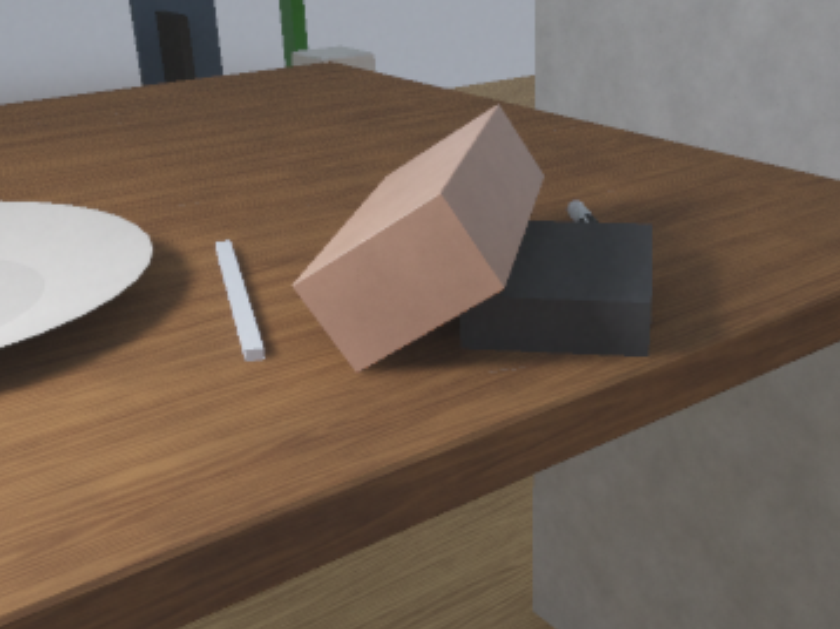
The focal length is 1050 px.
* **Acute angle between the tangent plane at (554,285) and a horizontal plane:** 0°
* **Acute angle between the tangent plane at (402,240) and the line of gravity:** 0°
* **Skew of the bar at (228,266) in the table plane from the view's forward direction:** 13°
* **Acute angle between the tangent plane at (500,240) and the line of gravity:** 33°
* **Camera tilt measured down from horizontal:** 22°
